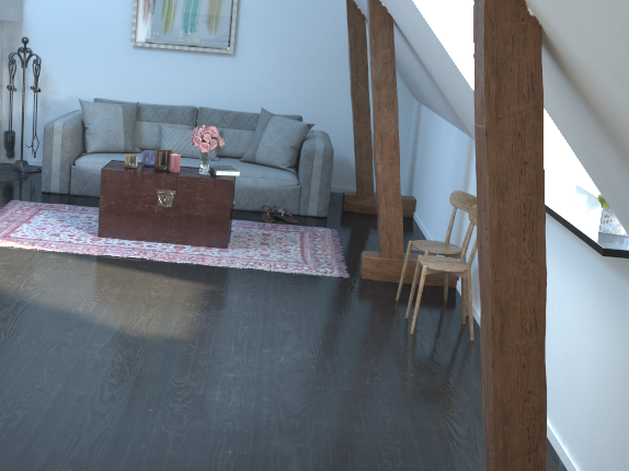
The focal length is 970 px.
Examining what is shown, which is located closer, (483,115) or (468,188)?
(483,115)

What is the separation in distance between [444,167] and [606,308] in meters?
3.73

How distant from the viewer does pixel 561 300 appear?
13.7ft

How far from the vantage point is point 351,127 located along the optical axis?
9.27 m

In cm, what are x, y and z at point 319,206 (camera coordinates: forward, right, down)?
(811, 4, -24)

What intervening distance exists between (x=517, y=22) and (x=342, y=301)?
11.3ft

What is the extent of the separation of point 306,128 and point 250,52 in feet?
3.96

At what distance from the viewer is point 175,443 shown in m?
3.70

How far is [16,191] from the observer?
800 centimetres

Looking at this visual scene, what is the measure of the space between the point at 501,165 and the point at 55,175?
603cm

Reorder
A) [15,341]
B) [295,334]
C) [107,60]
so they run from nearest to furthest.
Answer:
[15,341] < [295,334] < [107,60]

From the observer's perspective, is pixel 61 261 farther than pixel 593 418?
Yes

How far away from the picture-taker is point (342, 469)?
3652mm

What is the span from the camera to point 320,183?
8074 millimetres

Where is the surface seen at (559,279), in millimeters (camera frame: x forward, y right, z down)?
(4234, 1035, 189)

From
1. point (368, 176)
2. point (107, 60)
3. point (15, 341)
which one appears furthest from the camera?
point (107, 60)

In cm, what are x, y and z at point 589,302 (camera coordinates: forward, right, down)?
(384, 105, 26)

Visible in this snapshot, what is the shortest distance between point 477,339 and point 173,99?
4.77 m

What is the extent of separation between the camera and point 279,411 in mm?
4115

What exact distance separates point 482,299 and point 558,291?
1565mm

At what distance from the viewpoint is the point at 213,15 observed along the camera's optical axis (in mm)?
8973

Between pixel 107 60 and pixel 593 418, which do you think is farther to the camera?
pixel 107 60

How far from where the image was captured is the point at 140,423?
3837 millimetres
